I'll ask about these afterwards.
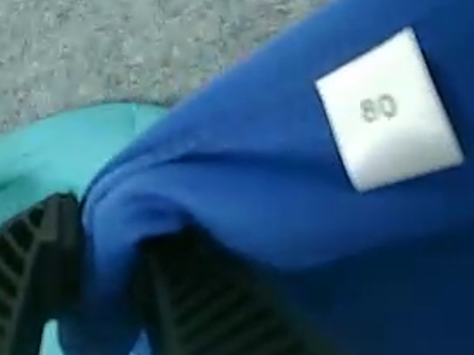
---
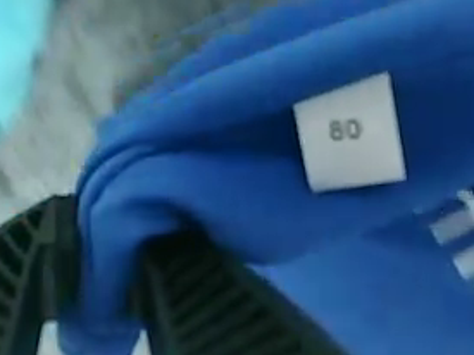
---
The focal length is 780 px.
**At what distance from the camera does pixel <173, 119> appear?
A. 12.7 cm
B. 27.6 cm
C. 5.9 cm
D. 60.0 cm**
A

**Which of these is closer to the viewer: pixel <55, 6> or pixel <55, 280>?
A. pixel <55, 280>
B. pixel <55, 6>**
A

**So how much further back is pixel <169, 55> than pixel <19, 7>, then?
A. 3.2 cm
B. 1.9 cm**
A

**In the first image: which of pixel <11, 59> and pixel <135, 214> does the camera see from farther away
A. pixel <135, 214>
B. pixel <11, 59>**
B

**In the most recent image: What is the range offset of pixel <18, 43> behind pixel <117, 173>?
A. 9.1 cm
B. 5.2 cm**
B

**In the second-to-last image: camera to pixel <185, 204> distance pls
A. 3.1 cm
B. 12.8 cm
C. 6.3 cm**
B

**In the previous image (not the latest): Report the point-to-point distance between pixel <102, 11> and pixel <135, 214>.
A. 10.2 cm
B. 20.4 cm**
B

